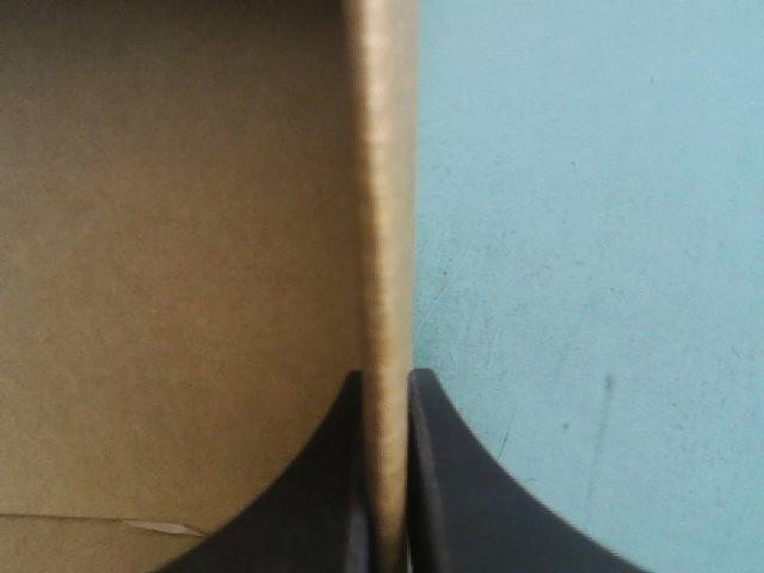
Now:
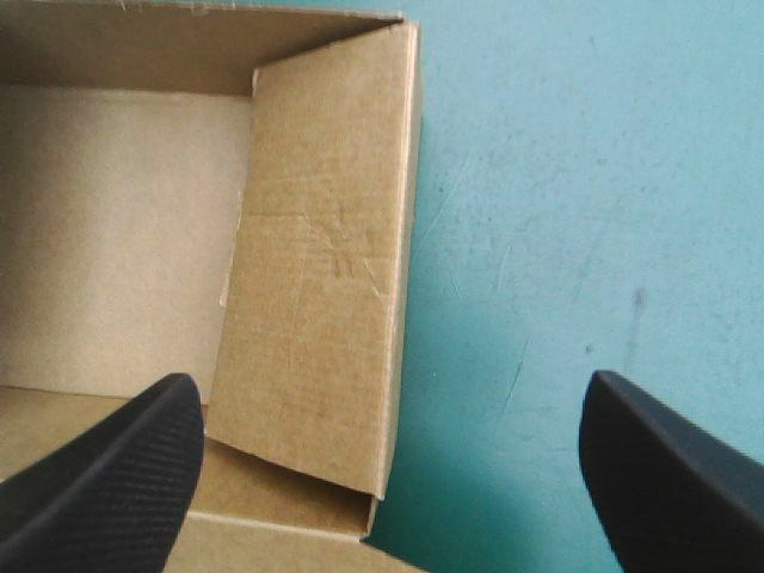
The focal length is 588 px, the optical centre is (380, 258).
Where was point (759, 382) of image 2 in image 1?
[711, 466]
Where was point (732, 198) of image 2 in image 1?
[686, 304]
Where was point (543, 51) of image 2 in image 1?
[534, 169]
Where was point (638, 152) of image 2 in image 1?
[609, 258]
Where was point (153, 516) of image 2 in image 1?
on the gripper
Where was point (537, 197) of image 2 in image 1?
[526, 288]
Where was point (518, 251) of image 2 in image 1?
[508, 332]
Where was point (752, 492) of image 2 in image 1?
on the gripper
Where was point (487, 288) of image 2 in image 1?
[479, 363]
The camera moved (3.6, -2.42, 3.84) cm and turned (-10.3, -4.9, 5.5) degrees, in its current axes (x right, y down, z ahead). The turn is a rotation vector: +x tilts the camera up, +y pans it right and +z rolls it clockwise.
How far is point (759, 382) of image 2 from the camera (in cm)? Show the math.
Same point in image 1: (711, 466)
Lens distortion: small
Without the rotation = (711, 466) rotated by (10.3, 4.9, -5.5) degrees = (779, 326)
Shift in y = 326 - 382 = -56 px
Pixels from centre = 326 - 258 = 68 px
Depth = (focal length × move down - pixels from centre × move ahead) / shift = (588 × (-2.42) - 68 × 3.84) / (-56) = (-1422.96 - 261.12) / (-56) = -1684.08 / (-56) = 30.1 cm
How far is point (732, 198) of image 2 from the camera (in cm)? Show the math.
Same point in image 1: (686, 304)
Lens distortion: small
Without the rotation = (686, 304) rotated by (10.3, 4.9, -5.5) degrees = (753, 164)
Shift in y = 164 - 198 = -34 px
Pixels from centre = 164 - 258 = -94 px
Depth = (focal length × move down - pixels from centre × move ahead) / shift = (588 × (-2.42) - (-94) × 3.84) / (-34) = (-1422.96 - (-360.96)) / (-34) = -1062 / (-34) = 31.2 cm
